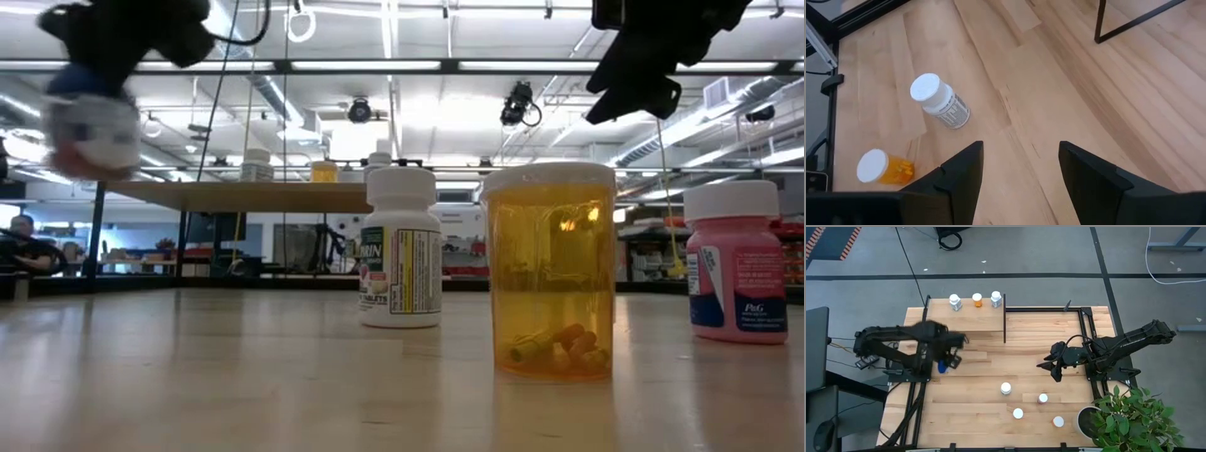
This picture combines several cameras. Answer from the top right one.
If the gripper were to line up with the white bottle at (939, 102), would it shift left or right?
left

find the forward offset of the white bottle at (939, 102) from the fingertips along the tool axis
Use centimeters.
16.5

